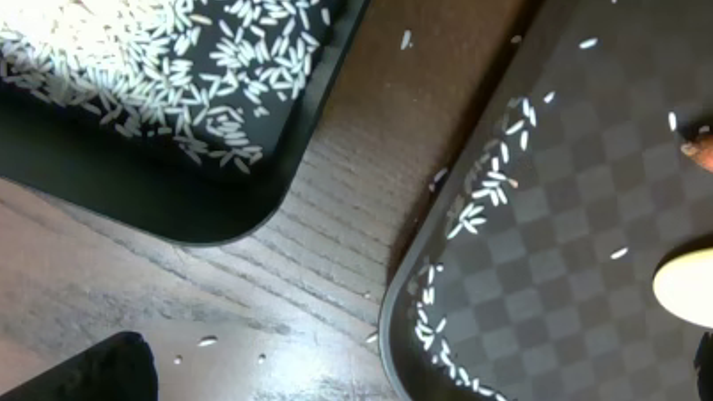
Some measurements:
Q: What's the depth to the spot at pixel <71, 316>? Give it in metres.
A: Looks like 0.22 m.
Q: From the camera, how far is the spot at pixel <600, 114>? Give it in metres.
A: Looks like 0.19 m.
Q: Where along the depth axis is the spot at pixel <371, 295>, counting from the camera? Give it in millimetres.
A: I'd estimate 214 mm.
